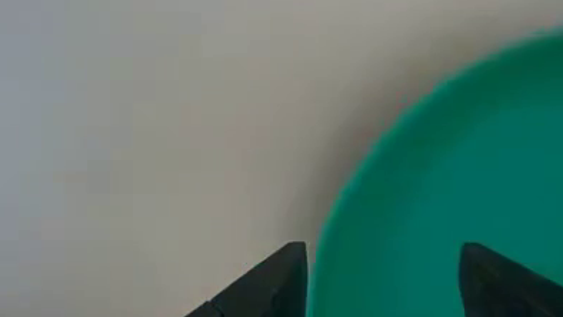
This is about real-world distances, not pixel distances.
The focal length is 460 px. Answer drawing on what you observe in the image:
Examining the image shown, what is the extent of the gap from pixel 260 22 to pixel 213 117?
0.149 feet

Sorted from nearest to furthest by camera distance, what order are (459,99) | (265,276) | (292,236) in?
(265,276), (459,99), (292,236)

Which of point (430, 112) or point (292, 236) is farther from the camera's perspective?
point (292, 236)

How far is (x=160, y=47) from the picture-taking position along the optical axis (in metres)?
0.195

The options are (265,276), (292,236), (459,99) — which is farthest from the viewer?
(292,236)

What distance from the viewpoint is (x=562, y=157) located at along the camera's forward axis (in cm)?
21.5

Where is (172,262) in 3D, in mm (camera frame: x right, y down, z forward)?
(-53, 51, 233)

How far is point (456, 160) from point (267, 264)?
149 millimetres

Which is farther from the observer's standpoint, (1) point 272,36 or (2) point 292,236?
(2) point 292,236

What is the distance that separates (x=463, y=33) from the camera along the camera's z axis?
7.98 inches

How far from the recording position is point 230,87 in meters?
0.203

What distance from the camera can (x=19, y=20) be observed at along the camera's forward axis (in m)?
0.187

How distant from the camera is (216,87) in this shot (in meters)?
0.203

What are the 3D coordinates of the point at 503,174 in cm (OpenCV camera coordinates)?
(11.0, 0.8, 21.7)

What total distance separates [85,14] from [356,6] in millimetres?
106

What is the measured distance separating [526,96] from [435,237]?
8.1cm

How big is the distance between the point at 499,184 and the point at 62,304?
0.732ft

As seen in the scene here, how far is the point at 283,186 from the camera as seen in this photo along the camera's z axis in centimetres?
22.3

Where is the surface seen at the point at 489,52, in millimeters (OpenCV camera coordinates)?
(97, -50, 207)

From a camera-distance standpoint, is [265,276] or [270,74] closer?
[265,276]

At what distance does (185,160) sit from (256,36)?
6.3 centimetres

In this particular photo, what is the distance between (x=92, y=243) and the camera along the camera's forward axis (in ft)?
0.739

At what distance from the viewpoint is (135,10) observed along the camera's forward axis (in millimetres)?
189
